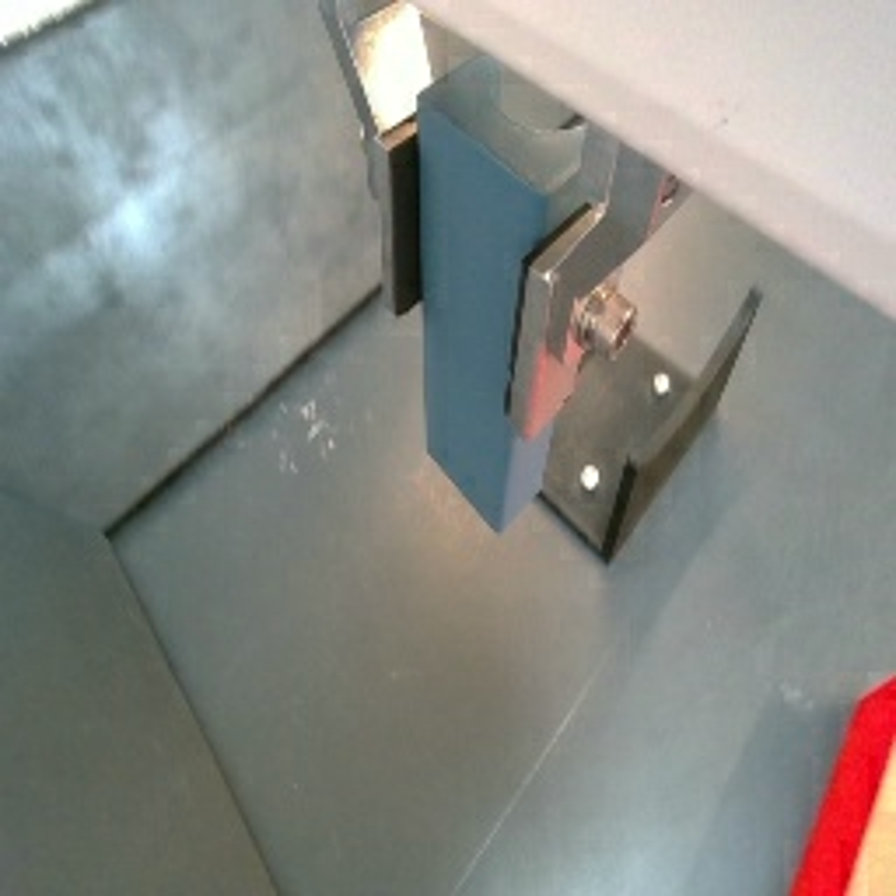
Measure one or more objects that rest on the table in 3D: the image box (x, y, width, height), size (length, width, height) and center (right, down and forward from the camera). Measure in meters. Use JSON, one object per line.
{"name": "black metal bracket", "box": [542, 290, 218, 270], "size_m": [0.120, 0.078, 0.072], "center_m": [0.106, -0.022, 0.323]}

